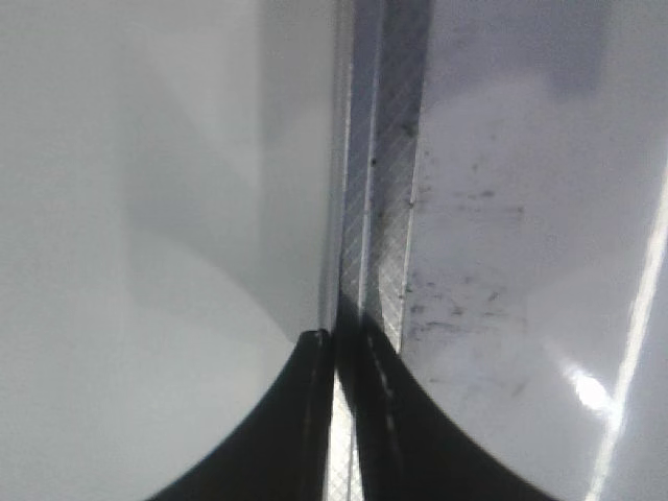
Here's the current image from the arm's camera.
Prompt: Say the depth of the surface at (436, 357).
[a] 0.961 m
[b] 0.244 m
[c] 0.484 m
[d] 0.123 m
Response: [d]

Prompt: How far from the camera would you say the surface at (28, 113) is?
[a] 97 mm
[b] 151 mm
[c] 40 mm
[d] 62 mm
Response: [a]

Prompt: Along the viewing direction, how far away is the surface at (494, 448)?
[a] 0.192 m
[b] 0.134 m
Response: [b]

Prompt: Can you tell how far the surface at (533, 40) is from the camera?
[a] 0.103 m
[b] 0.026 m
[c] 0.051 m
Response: [a]

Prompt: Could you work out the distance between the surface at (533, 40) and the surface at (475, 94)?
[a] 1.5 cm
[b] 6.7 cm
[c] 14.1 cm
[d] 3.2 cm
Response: [a]

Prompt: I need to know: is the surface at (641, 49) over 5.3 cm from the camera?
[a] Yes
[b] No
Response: [a]

